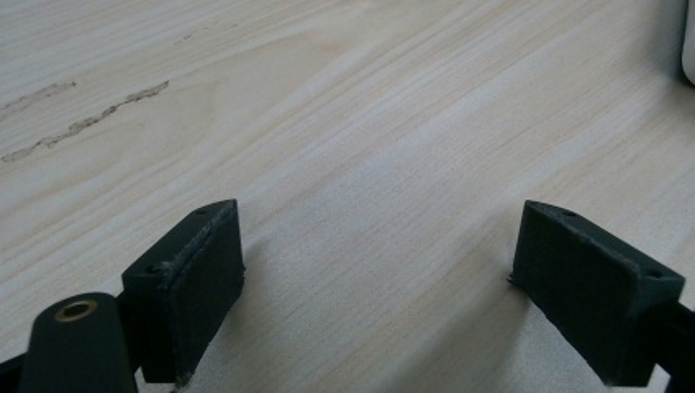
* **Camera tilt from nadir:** 27 deg
